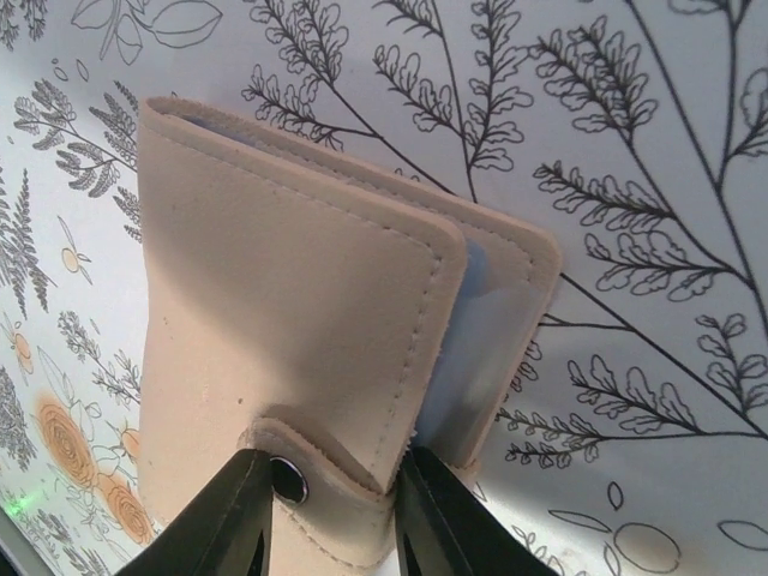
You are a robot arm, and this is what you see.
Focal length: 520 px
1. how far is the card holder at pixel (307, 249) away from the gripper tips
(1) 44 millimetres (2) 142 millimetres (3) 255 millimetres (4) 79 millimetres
1
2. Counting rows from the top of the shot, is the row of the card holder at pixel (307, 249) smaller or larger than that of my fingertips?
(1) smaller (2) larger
1
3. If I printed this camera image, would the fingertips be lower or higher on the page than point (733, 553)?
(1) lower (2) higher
2
